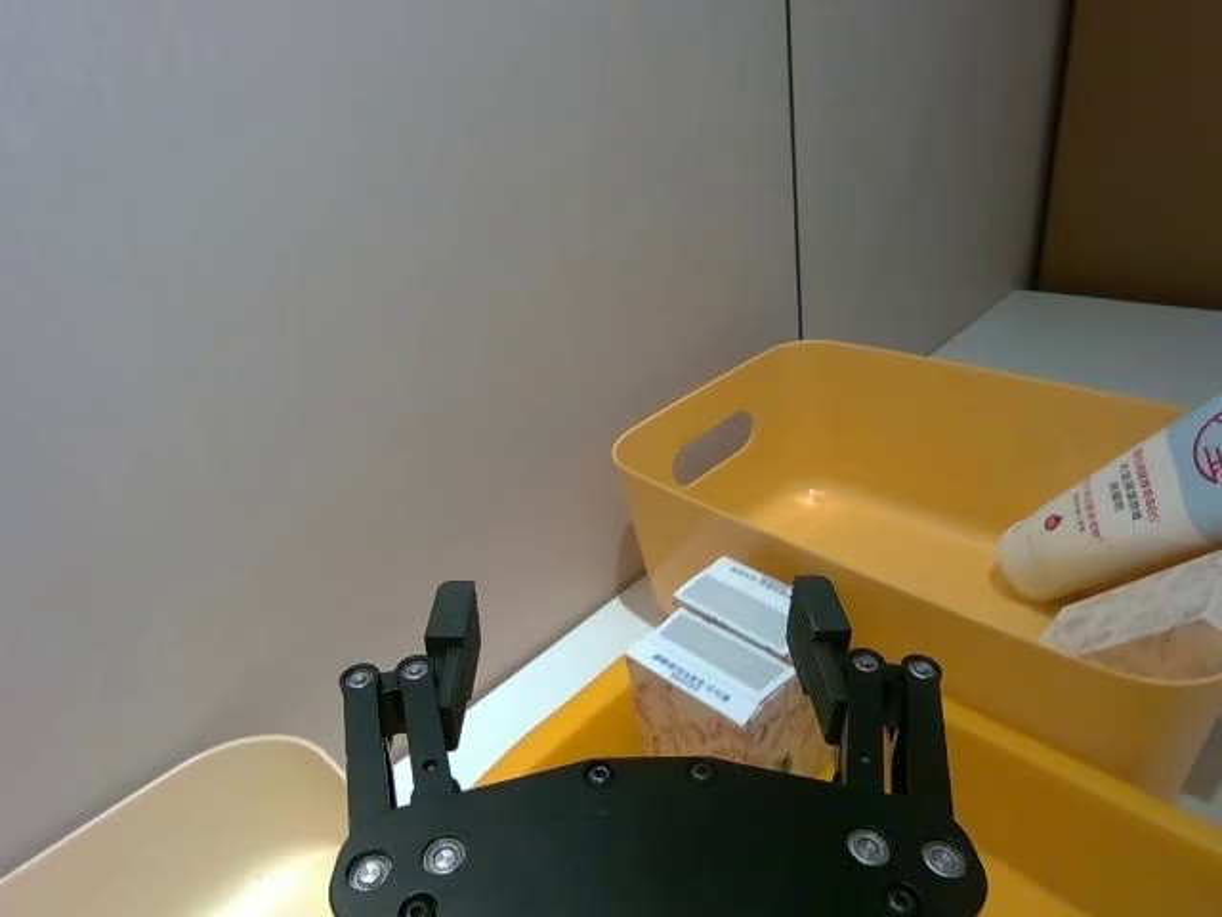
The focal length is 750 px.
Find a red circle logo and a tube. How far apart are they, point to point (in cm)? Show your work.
Red circle logo: at (1207, 449), depth ≈ 34.0 cm
Tube: at (1148, 511), depth ≈ 36.1 cm
Difference in the image plane ≈ 3.2 cm
Depth difference = 36.1 - 34.0 = 2.1 cm
Straight-line distance = √(difference in the image plane² + depth difference²) = √(3.2² + 2.1²) = 3.8 cm
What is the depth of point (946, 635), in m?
0.289
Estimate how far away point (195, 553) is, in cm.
31.2
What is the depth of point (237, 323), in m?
0.299
